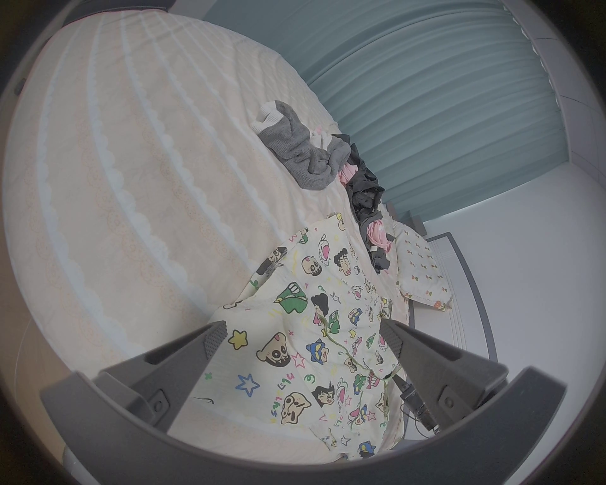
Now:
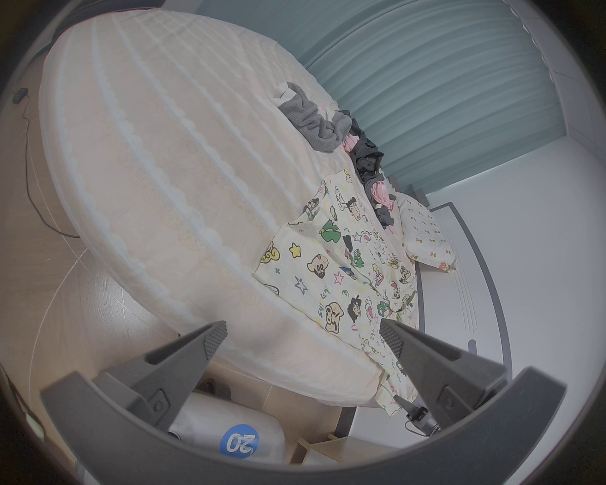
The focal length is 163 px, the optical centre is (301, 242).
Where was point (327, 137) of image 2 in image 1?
[319, 173]
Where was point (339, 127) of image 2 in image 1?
[335, 157]
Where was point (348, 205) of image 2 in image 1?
[337, 258]
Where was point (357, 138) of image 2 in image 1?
[355, 168]
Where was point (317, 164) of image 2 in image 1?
[301, 208]
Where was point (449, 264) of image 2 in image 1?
[445, 302]
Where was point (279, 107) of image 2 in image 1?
[259, 134]
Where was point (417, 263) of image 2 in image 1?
[411, 301]
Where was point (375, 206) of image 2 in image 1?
[370, 248]
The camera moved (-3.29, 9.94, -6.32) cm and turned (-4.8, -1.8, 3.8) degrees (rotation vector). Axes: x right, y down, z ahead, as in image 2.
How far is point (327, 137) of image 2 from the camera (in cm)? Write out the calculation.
Match in image 1: (319, 173)
Lens distortion: too large to triangulate
Estimated depth ≈ 41.4 cm
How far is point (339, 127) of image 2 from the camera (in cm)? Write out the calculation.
Match in image 1: (335, 157)
Lens distortion: too large to triangulate
Estimated depth ≈ 46.9 cm
